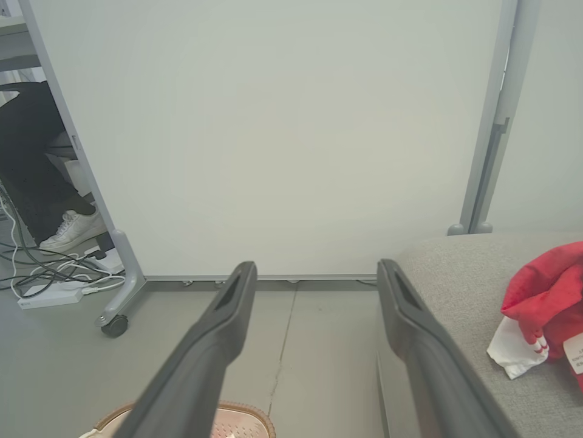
Give me the range from the camera to the surface at column 506, row 75. Report lengths in cm. Answer: 63.1
Give me the range from the camera to the seat at pixel column 465, row 274. Report lengths in cm. Answer: 40.4
Who's closer to the camera, the surface at column 316, row 33 or the surface at column 82, row 177? Answer: surface at column 316, row 33
How far from the camera would you say the surface at column 498, row 311 is (cm)? Answer: 33.0
which is nearer, the surface at column 300, row 271 or the surface at column 288, row 75 Answer: surface at column 288, row 75
What's the range from the camera to the surface at column 80, row 410 (cm)? Answer: 66.5
